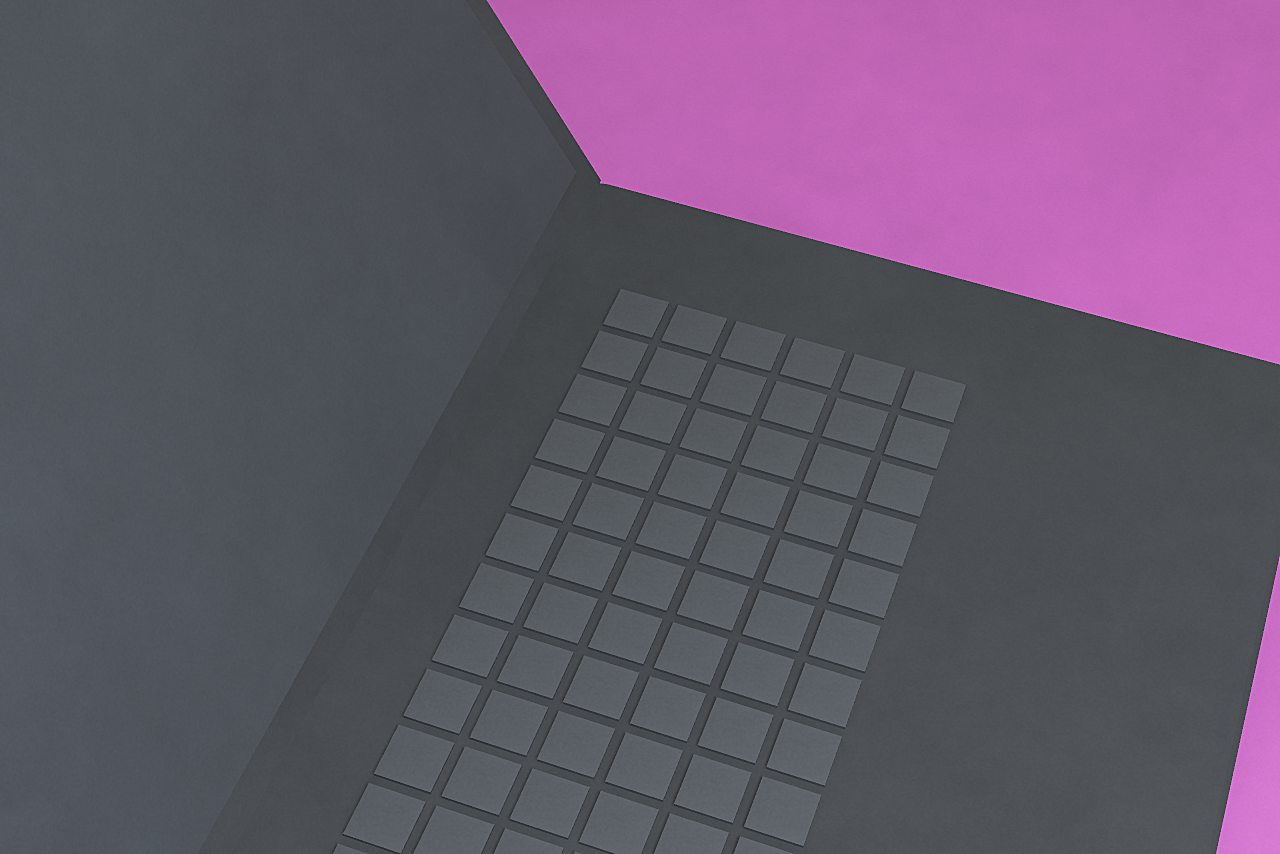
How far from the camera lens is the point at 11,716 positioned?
20.01 inches

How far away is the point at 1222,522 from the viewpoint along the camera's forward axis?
638mm

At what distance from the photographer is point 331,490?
0.604 meters

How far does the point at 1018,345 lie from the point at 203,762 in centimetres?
28.0

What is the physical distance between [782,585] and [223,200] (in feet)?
0.608

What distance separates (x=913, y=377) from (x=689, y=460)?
7.6cm

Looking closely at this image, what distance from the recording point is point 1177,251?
726 mm

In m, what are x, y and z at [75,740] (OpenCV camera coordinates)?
(-0.133, 0.074, 0.523)

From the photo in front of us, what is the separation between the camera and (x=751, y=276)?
2.285 feet

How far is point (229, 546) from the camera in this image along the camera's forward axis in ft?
1.870

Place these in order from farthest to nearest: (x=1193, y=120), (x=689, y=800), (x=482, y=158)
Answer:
(x=1193, y=120) → (x=482, y=158) → (x=689, y=800)

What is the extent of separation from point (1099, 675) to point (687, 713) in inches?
4.46

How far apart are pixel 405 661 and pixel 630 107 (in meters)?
0.247

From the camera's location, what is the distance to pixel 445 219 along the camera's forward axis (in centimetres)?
65.6

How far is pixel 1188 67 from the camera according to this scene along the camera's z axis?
786 millimetres

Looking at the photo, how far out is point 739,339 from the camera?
0.678 meters

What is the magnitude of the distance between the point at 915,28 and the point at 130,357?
35.7cm

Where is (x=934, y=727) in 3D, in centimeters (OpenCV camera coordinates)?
(7.8, 8.0, 59.0)

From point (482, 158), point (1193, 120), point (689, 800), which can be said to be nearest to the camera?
point (689, 800)

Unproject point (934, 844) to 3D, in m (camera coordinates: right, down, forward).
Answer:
(0.075, 0.107, 0.567)

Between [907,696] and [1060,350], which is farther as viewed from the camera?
[1060,350]
